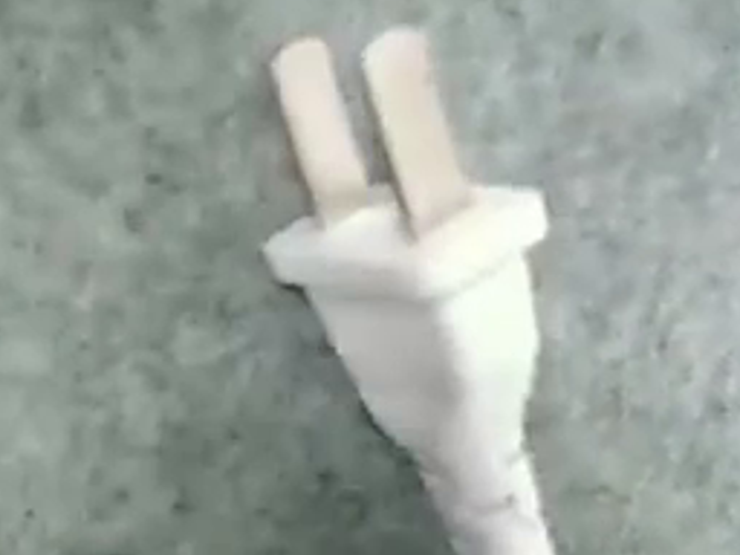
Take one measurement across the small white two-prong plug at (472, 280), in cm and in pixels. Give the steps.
Real span ≈ 2.1 cm
Opposite edges: (345, 363), (544, 234)
Span in pixels = √((544 - 345)² + (363 - 234)²) = 237 px
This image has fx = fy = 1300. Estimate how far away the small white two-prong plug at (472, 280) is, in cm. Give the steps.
Depth = focal length · real span / span in pixels = 1300 · 2.1 / 237 = 11.5 cm
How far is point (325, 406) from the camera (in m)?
0.122
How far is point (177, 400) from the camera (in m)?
0.116
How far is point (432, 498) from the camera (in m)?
0.125
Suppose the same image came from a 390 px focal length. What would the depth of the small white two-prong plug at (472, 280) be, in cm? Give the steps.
Depth = focal length · real span / span in pixels = 390 · 2.1 / 237 = 3.5 cm
